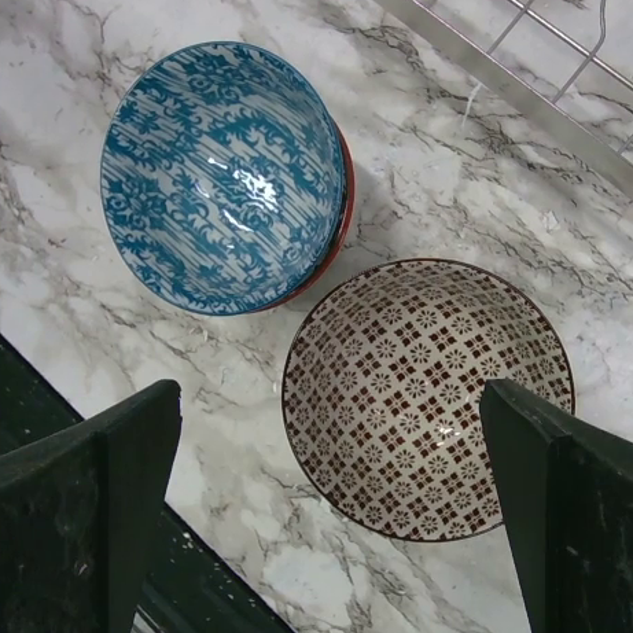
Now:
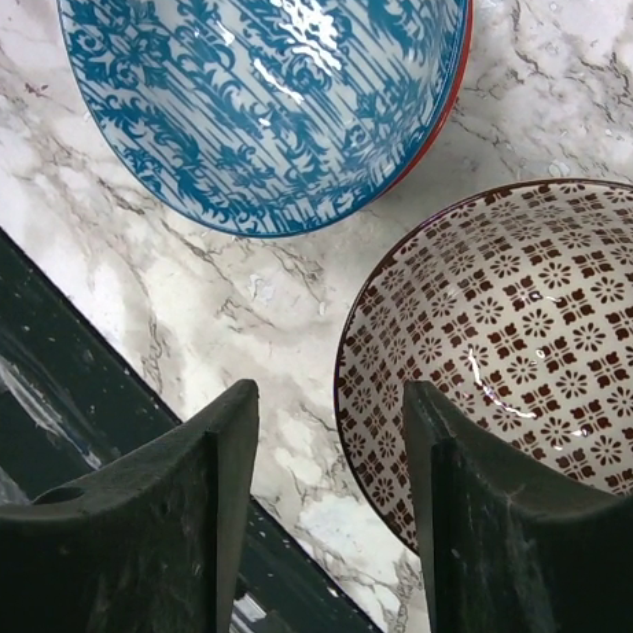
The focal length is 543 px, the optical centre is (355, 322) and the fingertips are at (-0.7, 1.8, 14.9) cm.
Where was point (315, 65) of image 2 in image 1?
[262, 212]
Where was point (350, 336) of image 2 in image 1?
[289, 371]
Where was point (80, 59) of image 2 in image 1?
[111, 213]
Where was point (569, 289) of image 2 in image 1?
[437, 327]
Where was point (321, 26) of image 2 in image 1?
[265, 189]
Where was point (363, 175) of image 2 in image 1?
[293, 272]
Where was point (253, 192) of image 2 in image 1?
[222, 291]
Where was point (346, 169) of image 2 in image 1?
[284, 273]
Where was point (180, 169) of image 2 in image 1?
[173, 278]
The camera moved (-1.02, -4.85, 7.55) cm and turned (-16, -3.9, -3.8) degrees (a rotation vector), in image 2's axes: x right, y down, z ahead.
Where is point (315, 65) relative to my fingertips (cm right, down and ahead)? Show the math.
Same point in image 1: (262, 212)
Lens distortion: small, but the parallax is too slight for a reliable depth
Depth by eye ≈ 18.2 cm
Right of the camera = (x − centre x) × depth / focal length = (315 − 355) × 18.2 / 543 = -1.3 cm
Down from the camera = (y − centre y) × depth / focal length = (65 − 322) × 18.2 / 543 = -8.6 cm
From the fingertips = (right, down, depth) − fingertips = (-1.3, -8.6, 18.2) − (-0.7, 1.8, 14.9) = (-0.6, -10.4, 3.3) cm
Is that point where the fingertips would close? no
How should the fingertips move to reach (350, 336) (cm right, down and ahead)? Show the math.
Same point in image 1: (289, 371)
Lens distortion: small
Without the rotation = (289, 371) rotated by (16, 3.9, 3.8) degrees = (328, 215)
Disparity in y = 215 − 336 = -121 px
Pixels from centre = 215 − 322 = -107 px
Depth = (focal length × move down − pixels from centre × move ahead) / disparity = (543 × (-4.85) − (-107) × 7.55) / (-121) = (-2633.55 − (-807.85)) / (-121) = -1825.7 / (-121) = 15.1 cm
Right of the camera = (x − centre x) × depth / focal length = (350 − 355) × 15.1 / 543 = -0.1 cm
Down from the camera = (y − centre y) × depth / focal length = (336 − 322) × 15.1 / 543 = 0.4 cm
From the fingertips = (right, down, depth) − fingertips = (-0.1, 0.4, 15.1) − (-0.7, 1.8, 14.9) = (0.6, -1.4, 0.2) cm
Is that point where the fingertips would close? maybe
